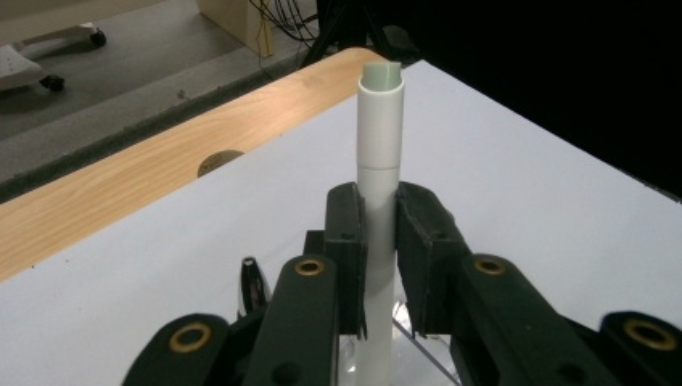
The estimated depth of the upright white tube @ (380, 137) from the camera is 9 cm.
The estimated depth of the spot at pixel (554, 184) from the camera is 29 cm.
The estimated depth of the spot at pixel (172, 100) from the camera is 130 cm.
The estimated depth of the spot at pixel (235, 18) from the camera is 150 cm.
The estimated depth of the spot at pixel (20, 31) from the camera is 94 cm.
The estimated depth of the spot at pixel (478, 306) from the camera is 6 cm.
